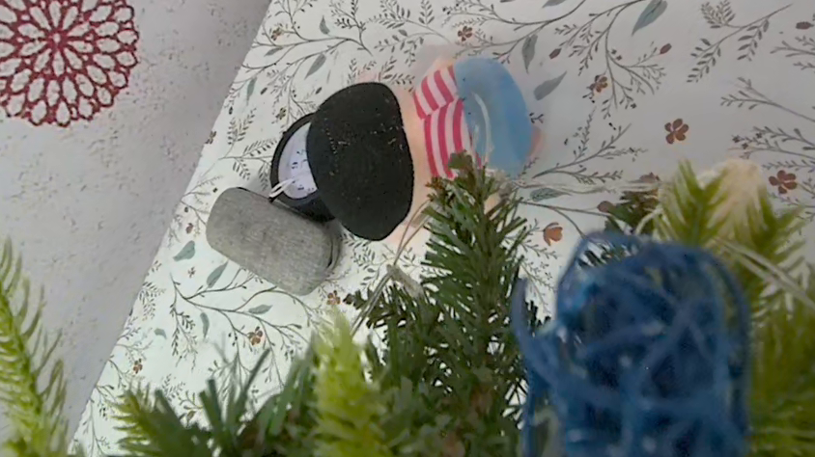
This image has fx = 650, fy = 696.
Q: Teleop here, how wide is the grey cylinder so I can set the jaws? Reply in plain English.
A: Around 62 mm across.
Q: Depth-wise, which is further back, the grey cylinder or the striped plush toy? Reply in plain English.
A: the grey cylinder
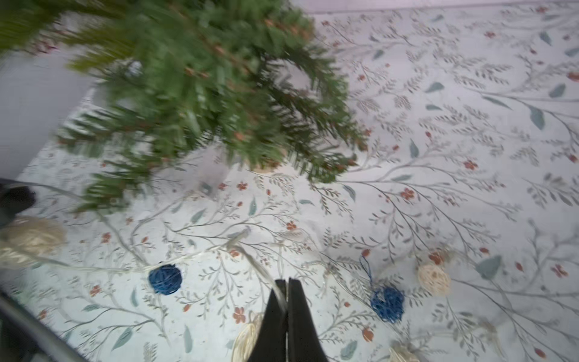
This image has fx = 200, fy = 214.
Q: Teleop here, how wide is the blue ball so I can set the jaws? Reply in plain English.
A: Around 48 mm across.
